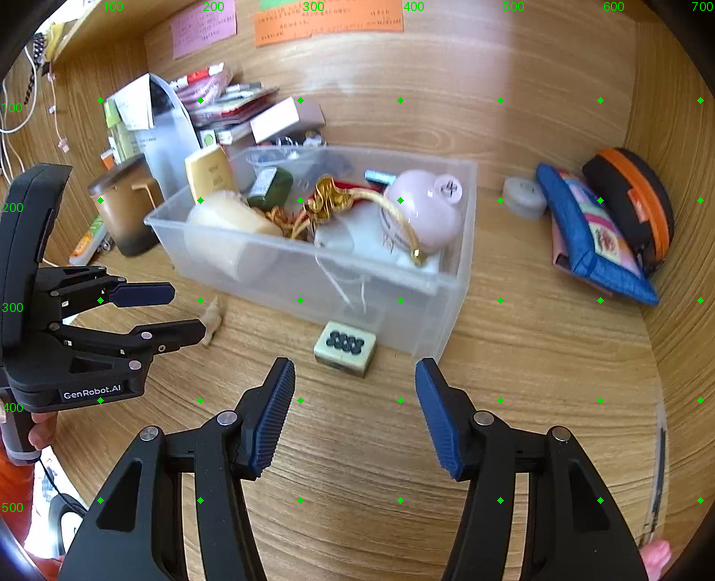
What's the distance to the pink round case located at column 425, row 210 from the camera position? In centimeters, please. 16.9
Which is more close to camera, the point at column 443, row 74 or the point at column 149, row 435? point at column 149, row 435
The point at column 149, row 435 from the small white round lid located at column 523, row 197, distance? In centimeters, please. 37.5
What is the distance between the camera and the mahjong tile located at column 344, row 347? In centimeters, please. 16.4
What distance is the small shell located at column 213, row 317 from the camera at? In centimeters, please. 18.9
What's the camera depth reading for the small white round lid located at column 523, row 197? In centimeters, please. 27.0
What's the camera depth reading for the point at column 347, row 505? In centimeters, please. 11.4
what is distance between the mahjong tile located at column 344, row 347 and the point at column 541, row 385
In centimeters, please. 13.8
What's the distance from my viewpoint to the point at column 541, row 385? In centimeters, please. 14.9
